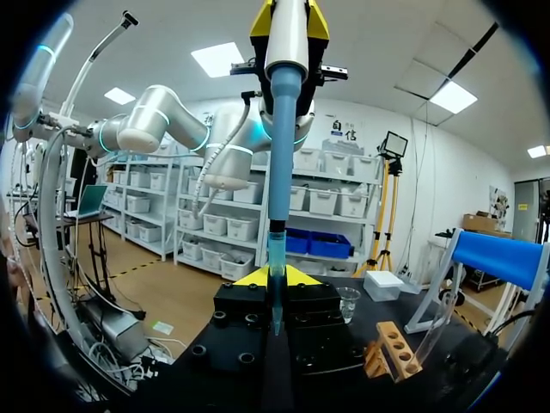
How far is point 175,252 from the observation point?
6.865 ft

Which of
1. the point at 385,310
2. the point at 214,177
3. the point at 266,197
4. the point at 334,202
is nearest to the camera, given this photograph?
the point at 214,177

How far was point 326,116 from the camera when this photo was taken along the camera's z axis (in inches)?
92.13

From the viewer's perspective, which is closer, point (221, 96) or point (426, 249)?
point (426, 249)

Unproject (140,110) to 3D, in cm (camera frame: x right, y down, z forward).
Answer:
(-35.0, -22.8, 31.6)

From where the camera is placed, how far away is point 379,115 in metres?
2.218

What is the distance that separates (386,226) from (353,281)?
1901mm

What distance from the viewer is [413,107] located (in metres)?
1.873

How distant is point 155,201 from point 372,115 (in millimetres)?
3849

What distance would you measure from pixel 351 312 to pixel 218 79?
2.876 meters

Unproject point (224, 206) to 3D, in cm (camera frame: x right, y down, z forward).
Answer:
(-75.5, 8.4, 246.3)

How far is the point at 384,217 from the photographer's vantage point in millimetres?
2141

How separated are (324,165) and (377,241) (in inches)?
37.75

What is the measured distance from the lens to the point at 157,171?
2.708 meters

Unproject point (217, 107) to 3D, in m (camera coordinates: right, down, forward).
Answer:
(-1.013, -1.558, 2.614)

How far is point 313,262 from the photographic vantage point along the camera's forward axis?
2098 millimetres

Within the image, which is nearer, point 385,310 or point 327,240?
point 385,310

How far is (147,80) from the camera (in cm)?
185.0

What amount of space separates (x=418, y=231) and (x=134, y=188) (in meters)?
4.453

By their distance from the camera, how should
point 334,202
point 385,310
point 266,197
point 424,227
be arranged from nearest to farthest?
point 385,310 → point 334,202 → point 266,197 → point 424,227

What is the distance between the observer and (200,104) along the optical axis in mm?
2675

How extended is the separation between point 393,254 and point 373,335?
2.330 meters

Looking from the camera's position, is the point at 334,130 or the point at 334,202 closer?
the point at 334,202
